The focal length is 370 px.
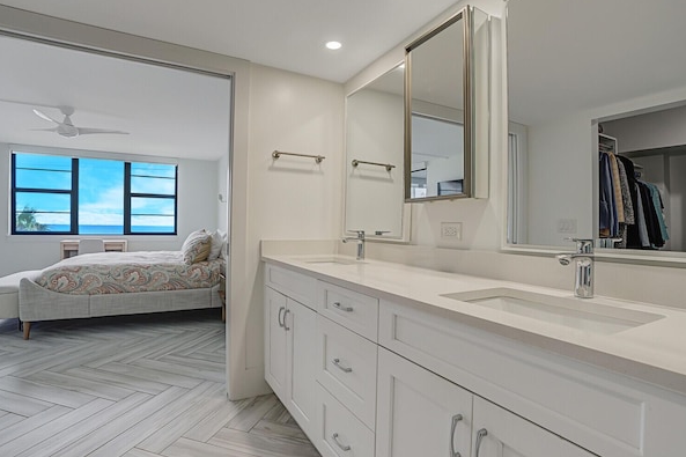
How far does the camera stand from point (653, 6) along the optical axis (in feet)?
3.57

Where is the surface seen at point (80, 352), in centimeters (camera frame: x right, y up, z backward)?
(-222, -105, -311)

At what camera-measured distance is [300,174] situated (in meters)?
2.54

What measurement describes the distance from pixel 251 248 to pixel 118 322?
2.69 m

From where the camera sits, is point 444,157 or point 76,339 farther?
point 76,339

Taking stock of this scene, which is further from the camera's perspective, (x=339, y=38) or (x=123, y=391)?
(x=123, y=391)

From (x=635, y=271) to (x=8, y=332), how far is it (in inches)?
191

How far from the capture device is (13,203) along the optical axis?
236 inches

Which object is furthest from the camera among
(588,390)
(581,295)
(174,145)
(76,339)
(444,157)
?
(174,145)

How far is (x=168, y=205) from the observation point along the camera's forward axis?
23.4 ft

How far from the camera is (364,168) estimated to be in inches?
96.1

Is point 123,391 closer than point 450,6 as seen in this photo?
No

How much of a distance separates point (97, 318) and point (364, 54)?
4.07m

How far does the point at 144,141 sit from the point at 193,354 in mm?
3907

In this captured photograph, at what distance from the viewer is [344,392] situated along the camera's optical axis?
4.69 ft

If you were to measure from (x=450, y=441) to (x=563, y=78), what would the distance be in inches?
49.3

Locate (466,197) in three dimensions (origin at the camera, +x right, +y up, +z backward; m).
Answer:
(0.53, 0.13, -1.62)

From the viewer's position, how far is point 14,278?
150 inches

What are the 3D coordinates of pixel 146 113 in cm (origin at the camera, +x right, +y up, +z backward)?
(-223, 130, -421)

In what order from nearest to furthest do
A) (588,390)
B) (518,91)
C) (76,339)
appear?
(588,390), (518,91), (76,339)

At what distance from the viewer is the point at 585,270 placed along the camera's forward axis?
115 cm

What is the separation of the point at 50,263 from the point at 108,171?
5.92 feet

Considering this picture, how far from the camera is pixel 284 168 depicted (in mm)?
2482
